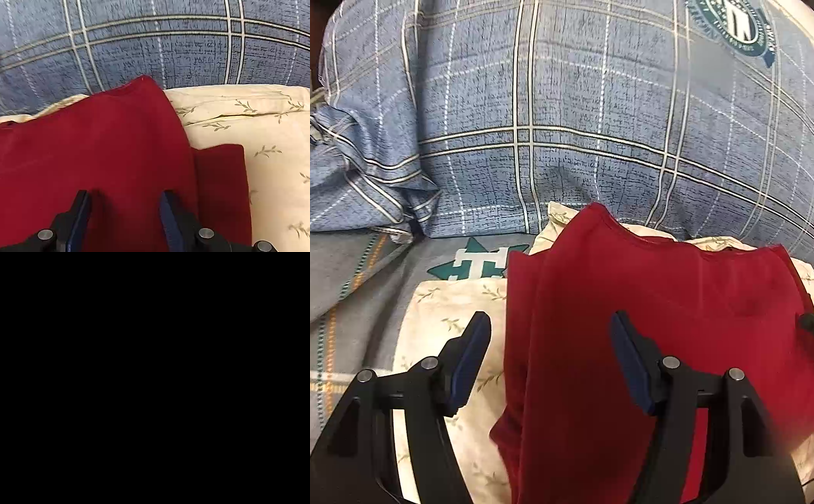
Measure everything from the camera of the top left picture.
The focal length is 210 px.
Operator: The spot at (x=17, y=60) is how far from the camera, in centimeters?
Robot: 18.9
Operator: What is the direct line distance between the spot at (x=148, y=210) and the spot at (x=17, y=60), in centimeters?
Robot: 21.4
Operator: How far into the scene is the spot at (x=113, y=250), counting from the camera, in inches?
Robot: 3.9
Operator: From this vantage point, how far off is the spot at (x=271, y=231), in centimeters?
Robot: 11.3
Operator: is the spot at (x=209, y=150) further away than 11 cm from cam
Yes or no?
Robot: Yes.
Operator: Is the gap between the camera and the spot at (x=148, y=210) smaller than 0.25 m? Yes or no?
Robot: Yes.
